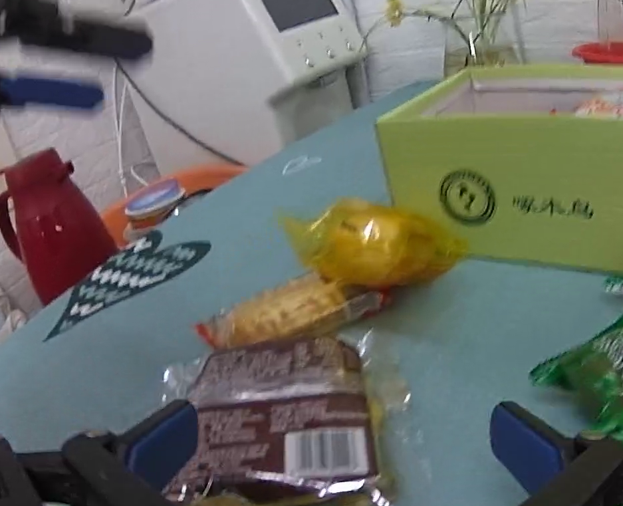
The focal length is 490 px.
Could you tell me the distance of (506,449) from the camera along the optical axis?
0.11 metres

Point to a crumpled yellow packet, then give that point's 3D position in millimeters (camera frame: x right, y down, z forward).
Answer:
[375, 239], at (30, -6, 231)

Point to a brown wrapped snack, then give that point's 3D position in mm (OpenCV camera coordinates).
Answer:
[284, 410], at (-11, 62, 188)

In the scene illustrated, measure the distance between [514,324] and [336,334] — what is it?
0.311 feet

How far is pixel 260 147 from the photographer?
831mm

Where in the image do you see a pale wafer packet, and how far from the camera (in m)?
[289, 310], 0.262 m

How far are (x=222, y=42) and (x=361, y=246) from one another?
64.0 centimetres

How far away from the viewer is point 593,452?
75 mm

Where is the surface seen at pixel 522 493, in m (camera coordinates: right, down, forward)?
(0.075, 0.086, 0.151)

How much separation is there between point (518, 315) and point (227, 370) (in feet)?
0.48

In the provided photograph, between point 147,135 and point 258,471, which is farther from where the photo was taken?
point 147,135

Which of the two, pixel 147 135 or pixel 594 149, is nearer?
pixel 594 149

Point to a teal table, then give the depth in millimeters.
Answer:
(469, 324), 243 millimeters

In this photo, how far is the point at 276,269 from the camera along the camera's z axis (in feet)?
1.15

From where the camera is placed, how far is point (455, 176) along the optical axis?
0.896 ft

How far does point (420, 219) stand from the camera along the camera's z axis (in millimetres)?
252

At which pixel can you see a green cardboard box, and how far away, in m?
[602,176], 0.218 m

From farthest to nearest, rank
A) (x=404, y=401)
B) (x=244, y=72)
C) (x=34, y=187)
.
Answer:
1. (x=244, y=72)
2. (x=34, y=187)
3. (x=404, y=401)

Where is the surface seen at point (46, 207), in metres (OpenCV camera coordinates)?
(-0.331, -0.060, 0.553)

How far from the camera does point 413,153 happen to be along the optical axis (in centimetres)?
28.2

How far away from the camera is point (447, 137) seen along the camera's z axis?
0.865 feet

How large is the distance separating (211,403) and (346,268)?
9.0 cm
